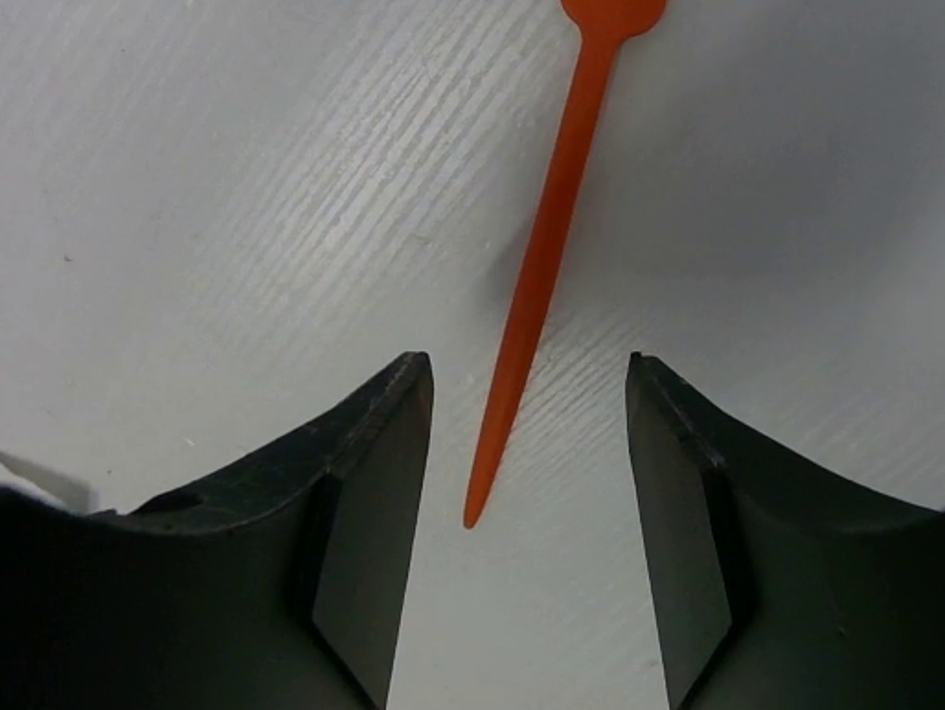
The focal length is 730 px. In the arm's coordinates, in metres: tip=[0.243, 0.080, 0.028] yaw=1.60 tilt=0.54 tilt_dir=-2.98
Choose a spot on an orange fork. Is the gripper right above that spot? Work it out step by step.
Orange fork: at (580, 109)
Going straight down, the gripper lands at: (538, 321)
Gap right in the image ≈ 0.010 m
Gap up in the image ≈ 0.050 m
Image right, in the arm's axes = (cos(yaw), sin(yaw)) = (cos(1.60), sin(1.60)) = (-0.029, 1.000)
Image up, in the arm's axes = (-sin(yaw), cos(yaw)) = (-1.000, -0.029)
Move = gap right × image right + gap up × image up = 0.010 × (-0.029, 1.000) + 0.050 × (-1.000, -0.029) = (-0.050, 0.009) m
Goal = tip + move = (0.243, 0.080) + (-0.050, 0.009) = (0.193, 0.089) m
Length of the move = √((-0.050)² + 0.009²) = 0.051 m
Lined up (within 0.02 m)? 0.051 ≥ 0.02, so no
